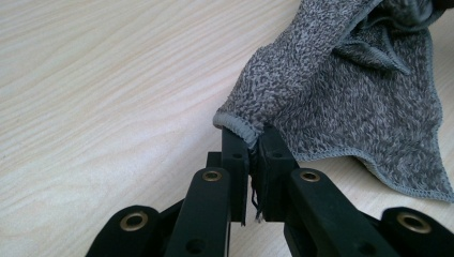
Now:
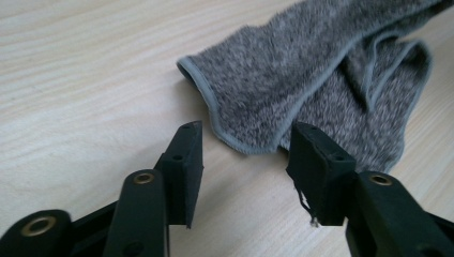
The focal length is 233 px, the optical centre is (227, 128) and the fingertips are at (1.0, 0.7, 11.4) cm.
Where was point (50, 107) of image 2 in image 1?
[33, 159]
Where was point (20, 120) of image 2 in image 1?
[10, 174]
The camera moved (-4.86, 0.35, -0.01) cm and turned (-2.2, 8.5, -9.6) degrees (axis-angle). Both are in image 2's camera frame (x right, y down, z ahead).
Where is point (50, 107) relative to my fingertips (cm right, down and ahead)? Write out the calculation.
In image 1: (33, 159)
Lens distortion: small
With the camera's turn undone = (33, 159) rotated by (2.2, -8.5, 9.6) degrees = (-36, 113)
Shift in x = -36 − 50 = -86 px
Pixels from centre = -36 − 227 = -263 px
Depth = (focal length × move right − pixels from centre × move ahead) / shift = (233 × (-4.86) − (-263) × (-0.01)) / (-86) = (-1132.38 − 2.63) / (-86) = -1135.01 / (-86) = 13.2 cm
Right of the camera = (x − centre x) × depth / focal length = (50 − 227) × 13.2 / 233 = -10.0 cm
Down from the camera = (y − centre y) × depth / focal length = (107 − 128) × 13.2 / 233 = -1.2 cm
Offset = (right, down, depth) − fingertips = (-10.0, -1.2, 13.2) − (1.0, 0.7, 11.4) = (-11.0, -1.9, 1.8) cm
If I closed now, would that point be between the fingertips? no
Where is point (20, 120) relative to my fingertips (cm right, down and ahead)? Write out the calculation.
In image 1: (10, 174)
Lens distortion: small
With the camera's turn undone = (10, 174) rotated by (2.2, -8.5, 9.6) degrees = (-69, 126)
Shift in x = -69 − 20 = -89 px
Pixels from centre = -69 − 227 = -296 px
Depth = (focal length × move right − pixels from centre × move ahead) / shift = (233 × (-4.86) − (-296) × (-0.01)) / (-89) = (-1132.38 − 2.96) / (-89) = -1135.34 / (-89) = 12.8 cm
Right of the camera = (x − centre x) × depth / focal length = (20 − 227) × 12.8 / 233 = -11.4 cm
Down from the camera = (y − centre y) × depth / focal length = (120 − 128) × 12.8 / 233 = -0.4 cm
Offset = (right, down, depth) − fingertips = (-11.4, -0.4, 12.8) − (1.0, 0.7, 11.4) = (-12.4, -1.1, 1.4) cm
If I closed now, would that point be between the fingertips? no
